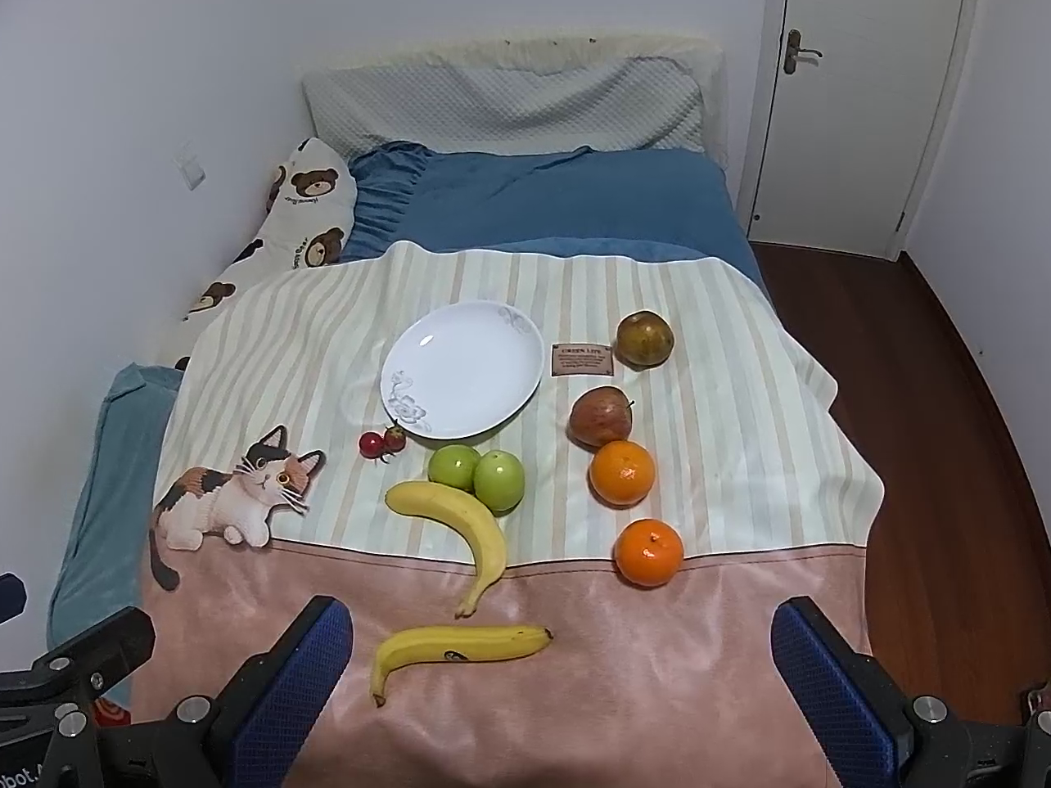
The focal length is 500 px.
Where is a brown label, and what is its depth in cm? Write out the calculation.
Pixel: (571, 358)
Endpoints: (552, 360), (612, 360)
Span in the image = 612 - 552 = 60 px
Real span ~ 6.9 cm
Distance = focal length * real span / span in the image = 500 * 6.9 / 60 = 57.5 cm
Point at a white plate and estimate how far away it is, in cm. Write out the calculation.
Pixel: (462, 370)
Endpoints: (392, 416), (532, 323)
Span in the image = sqrt((532 - 392)**2 + (416 - 323)**2) = 168 px
Real span ~ 20.5 cm
Distance = focal length * real span / span in the image = 500 * 20.5 / 168 = 61.0 cm
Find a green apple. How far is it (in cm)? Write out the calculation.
Pixel: (498, 477)
Endpoints: (499, 451), (499, 512)
Span in the image = 512 - 451 = 61 px
Real span ~ 5.8 cm
Distance = focal length * real span / span in the image = 500 * 5.8 / 61 = 47.5 cm
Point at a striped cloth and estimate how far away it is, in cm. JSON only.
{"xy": [758, 466], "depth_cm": 46.6}
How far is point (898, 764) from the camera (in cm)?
6.0
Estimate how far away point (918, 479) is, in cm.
127.8
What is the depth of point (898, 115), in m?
1.229
